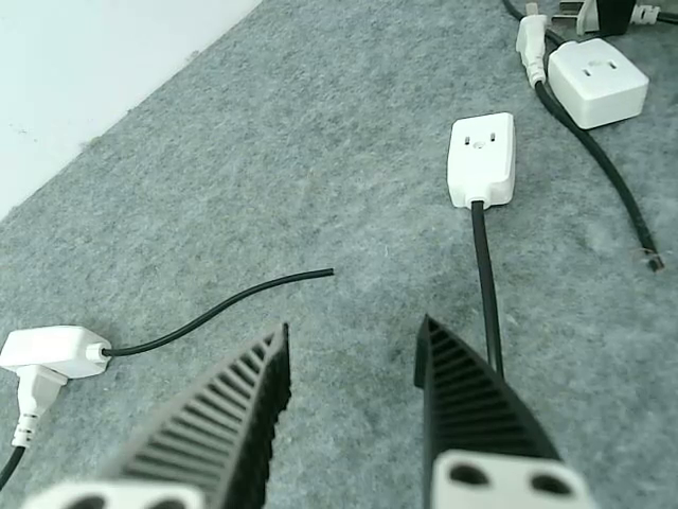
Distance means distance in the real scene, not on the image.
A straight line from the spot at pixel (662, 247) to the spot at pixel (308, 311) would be 15.6 centimeters long.
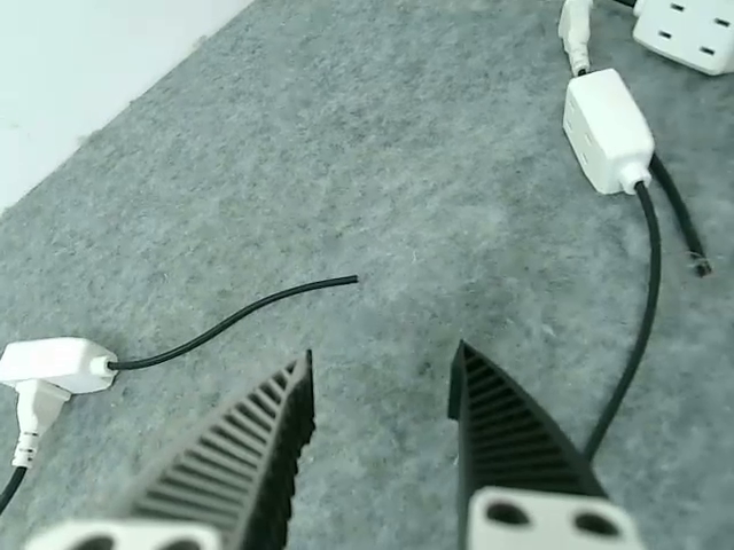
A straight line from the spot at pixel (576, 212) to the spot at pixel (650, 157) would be 3.5 centimeters long.
